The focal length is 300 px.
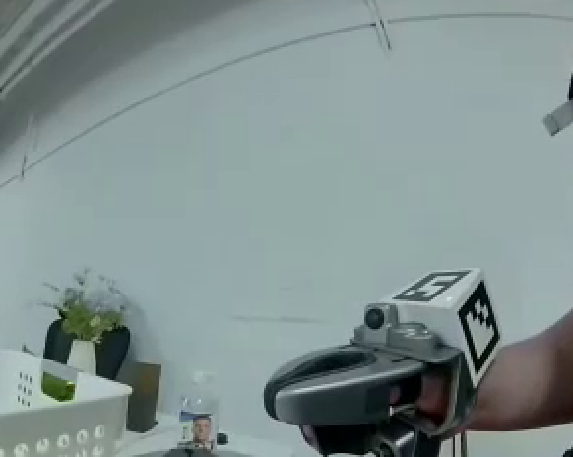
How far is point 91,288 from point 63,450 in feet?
1.575

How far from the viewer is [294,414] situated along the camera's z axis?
0.530 feet

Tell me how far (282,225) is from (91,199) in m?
1.092

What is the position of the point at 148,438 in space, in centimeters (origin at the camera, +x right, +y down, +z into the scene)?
(-28.4, 46.4, 50.1)

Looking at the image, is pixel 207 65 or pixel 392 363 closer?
pixel 392 363

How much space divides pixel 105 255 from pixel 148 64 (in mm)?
1128

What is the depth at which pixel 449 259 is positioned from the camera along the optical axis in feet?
2.852

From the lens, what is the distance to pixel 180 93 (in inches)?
54.56

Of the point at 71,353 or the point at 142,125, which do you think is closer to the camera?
the point at 71,353

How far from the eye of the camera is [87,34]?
6.613 feet

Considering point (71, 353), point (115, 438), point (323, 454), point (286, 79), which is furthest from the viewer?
point (286, 79)

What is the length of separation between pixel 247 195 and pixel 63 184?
1.295m

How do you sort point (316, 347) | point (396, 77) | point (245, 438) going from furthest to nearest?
point (396, 77) > point (316, 347) > point (245, 438)

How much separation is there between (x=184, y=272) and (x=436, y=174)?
92.2 cm

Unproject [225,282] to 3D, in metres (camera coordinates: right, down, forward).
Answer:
(-0.211, 0.189, 1.036)

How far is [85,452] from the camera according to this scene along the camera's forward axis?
5.48 inches

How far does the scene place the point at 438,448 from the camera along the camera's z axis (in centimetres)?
19.7

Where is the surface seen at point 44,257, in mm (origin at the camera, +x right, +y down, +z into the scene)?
(-1467, 105, 1441)

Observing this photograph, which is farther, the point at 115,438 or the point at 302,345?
the point at 302,345

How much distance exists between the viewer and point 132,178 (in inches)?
52.46

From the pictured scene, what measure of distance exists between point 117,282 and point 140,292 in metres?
0.165

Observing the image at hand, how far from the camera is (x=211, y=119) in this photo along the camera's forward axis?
127.5 centimetres

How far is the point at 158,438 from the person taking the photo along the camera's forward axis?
1.699 feet
